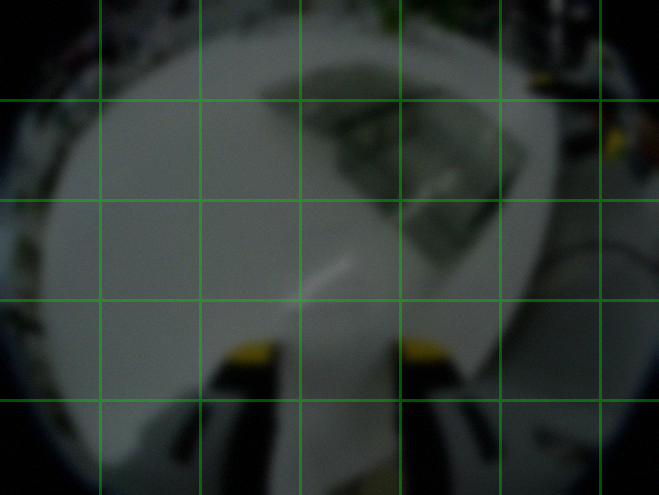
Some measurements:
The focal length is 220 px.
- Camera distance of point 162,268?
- 13.5 cm
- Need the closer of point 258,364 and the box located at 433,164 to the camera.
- point 258,364
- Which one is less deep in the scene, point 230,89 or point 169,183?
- point 169,183
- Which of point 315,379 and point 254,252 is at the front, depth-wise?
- point 315,379
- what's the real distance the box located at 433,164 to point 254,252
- 17.0 cm
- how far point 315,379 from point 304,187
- 13.5 cm
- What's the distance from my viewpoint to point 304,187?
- 16.2 cm
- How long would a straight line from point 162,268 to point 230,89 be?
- 27.2 cm
